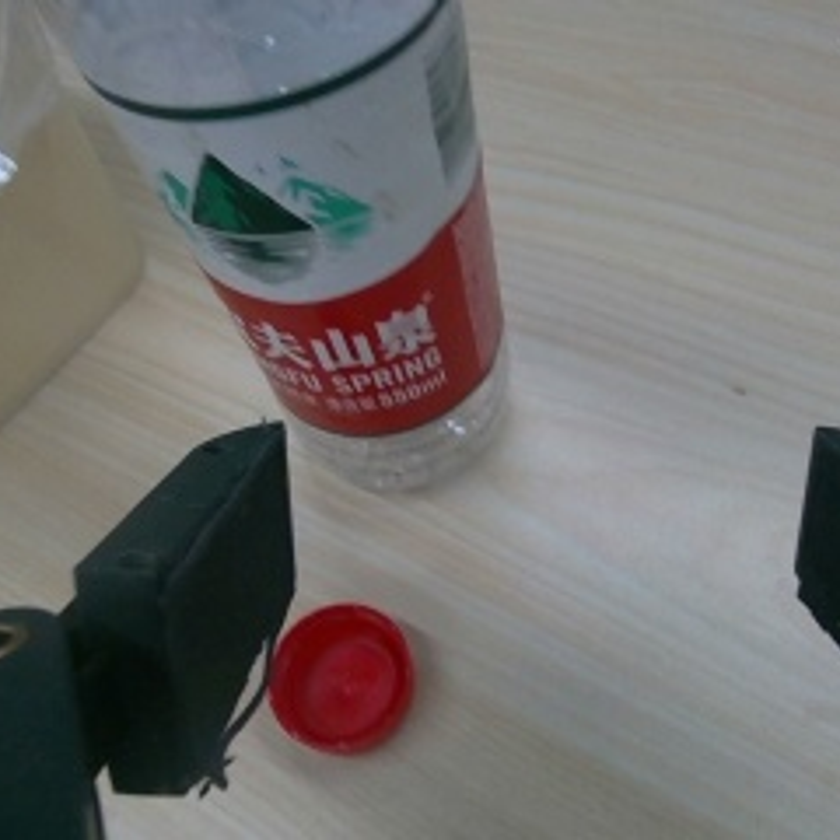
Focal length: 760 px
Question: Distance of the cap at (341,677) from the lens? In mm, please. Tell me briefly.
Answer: The distance from the camera to the cap at (341,677) is 180 mm.

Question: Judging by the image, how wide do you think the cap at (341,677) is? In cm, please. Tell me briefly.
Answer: The span of the cap at (341,677) from edge to edge is 3.4 cm.

